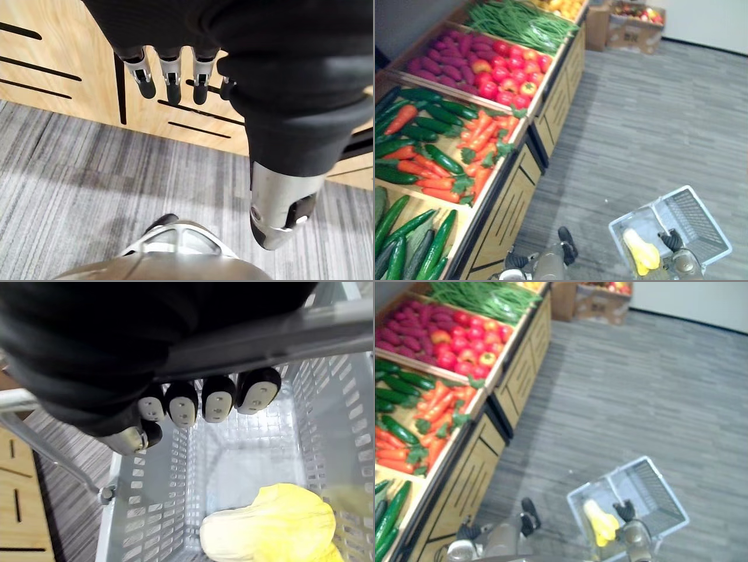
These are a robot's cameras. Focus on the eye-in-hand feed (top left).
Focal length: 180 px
How far away from the viewer does point column 319, row 151 sit? A rough figure will do.
3 in
How far back from the lens is point column 319, row 62? A rough figure will do.
2 in
Give me the depth of point column 163, row 215. A rough figure will do.
26 in
Tell me which of point column 333, row 163 and point column 177, row 46 sits nearer to the lens.
point column 333, row 163
Depth of point column 104, row 175 from the viewer? A rough figure will do.
26 in
Tell me how far into the scene point column 84, row 189 sits, measured from the camera. A rough figure will do.
25 in
how far is it point column 104, row 175 to point column 84, row 189
A rough figure will do.
3 in
